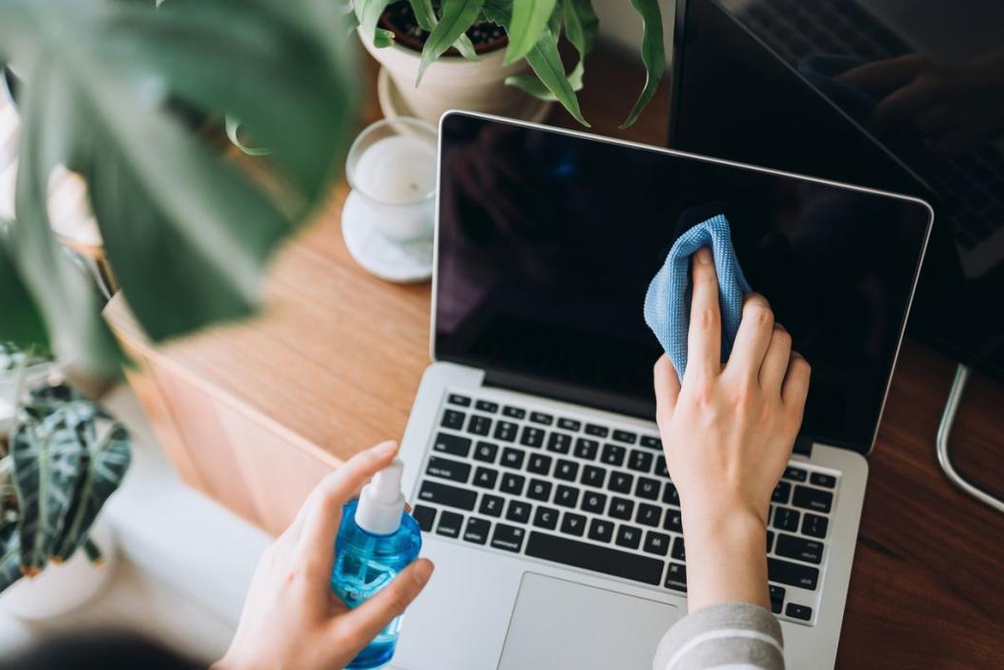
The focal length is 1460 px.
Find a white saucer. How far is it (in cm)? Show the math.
Pixel: (383, 247)
Edge pixels: (340, 216), (428, 279)
Size in pixels = sqrt((428 - 340)^2 + (279 - 216)^2) = 108 px
Physical size ≈ 8.1 cm
Distance = focal length * physical size / size in pixels = 1460 * 8.1 / 108 = 109.5 cm
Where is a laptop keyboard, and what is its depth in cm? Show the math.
Pixel: (598, 500)
Edge pixels: (426, 461), (826, 553)
Size in pixels = sqrt((826 - 426)^2 + (553 - 461)^2) = 410 px
Physical size ≈ 28.1 cm
Distance = focal length * physical size / size in pixels = 1460 * 28.1 / 410 = 100.1 cm
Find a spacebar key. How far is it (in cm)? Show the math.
Pixel: (595, 558)
Edge pixels: (527, 542), (662, 574)
Size in pixels = sqrt((662 - 527)^2 + (574 - 542)^2) = 139 px
Physical size ≈ 9.3 cm
Distance = focal length * physical size / size in pixels = 1460 * 9.3 / 139 = 97.7 cm
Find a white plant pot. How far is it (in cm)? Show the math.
Pixel: (450, 84)
Edge pixels: (378, 78), (548, 103)
Size in pixels = sqrt((548 - 378)^2 + (103 - 78)^2) = 172 px
Physical size ≈ 12.4 cm
Distance = focal length * physical size / size in pixels = 1460 * 12.4 / 172 = 105.3 cm
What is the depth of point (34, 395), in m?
1.236
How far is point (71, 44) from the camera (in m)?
0.617
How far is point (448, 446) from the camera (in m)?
1.019
